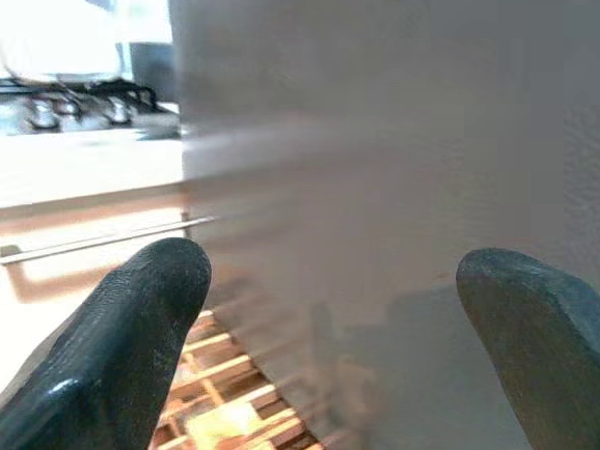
Q: What is the depth value of point x=493, y=80?
A. 267mm B. 512mm C. 140mm
A: C.
Q: What is the depth value of point x=583, y=188?
A. 218mm B. 124mm
A: B.
Q: What is the depth value of point x=396, y=443?
A. 125mm B. 237mm
A: B.
Q: What is the depth value of point x=562, y=304?
A. 34mm B. 69mm C. 142mm D. 16mm
A: B.
Q: What is the depth value of point x=515, y=291?
A. 131mm B. 80mm
A: B.
